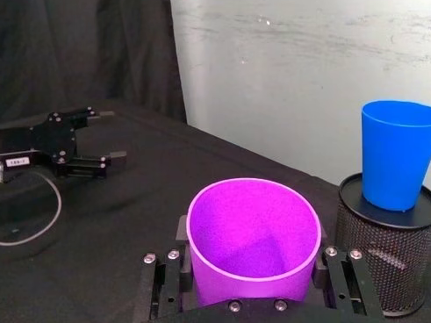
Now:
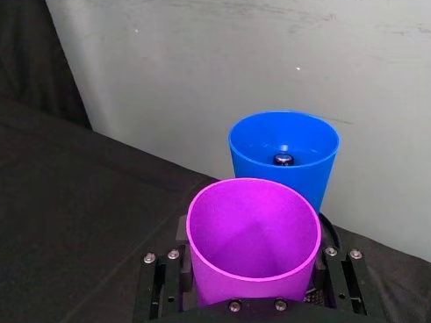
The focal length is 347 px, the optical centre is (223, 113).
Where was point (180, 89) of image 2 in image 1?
[275, 116]
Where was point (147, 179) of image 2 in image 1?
[259, 171]
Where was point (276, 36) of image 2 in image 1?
[372, 72]
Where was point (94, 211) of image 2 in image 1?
hidden
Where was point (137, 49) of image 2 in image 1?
[241, 78]
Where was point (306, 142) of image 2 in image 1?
[416, 125]
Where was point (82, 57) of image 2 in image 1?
[190, 82]
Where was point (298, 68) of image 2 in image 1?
hidden
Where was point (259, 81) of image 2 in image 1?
[351, 112]
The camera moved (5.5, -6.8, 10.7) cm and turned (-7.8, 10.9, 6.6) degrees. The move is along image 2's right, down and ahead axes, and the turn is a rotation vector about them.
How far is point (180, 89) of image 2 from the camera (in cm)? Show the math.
Match in image 1: (275, 116)
Lens distortion: small
With the camera's turn undone = (275, 116) rotated by (7.8, -10.9, -6.6) degrees = (206, 66)
Disparity in x = 206 − 180 = 26 px
Pixels from centre = 206 − 223 = -17 px
Depth = (focal length × move right − pixels from centre × move ahead) ÷ disparity = (347 × 5.5 − (-17) × 10.7) ÷ 26 = (1908.5 − (-181.9)) ÷ 26 = 2090.4 ÷ 26 = 80.4 cm
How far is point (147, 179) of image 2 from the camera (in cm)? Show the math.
Match in image 1: (259, 171)
Lens distortion: small
With the camera's turn undone = (259, 171) rotated by (7.8, -10.9, -6.6) degrees = (196, 122)
Disparity in y = 122 − 179 = -57 px
Pixels from centre = 122 − 113 = 9 px
Depth = (focal length × move down − pixels from centre × move ahead) ÷ disparity = (347 × (-6.8) − 9 × 10.7) ÷ (-57) = (-2359.6 − 96.3) ÷ (-57) = -2455.9 ÷ (-57) = 43.1 cm
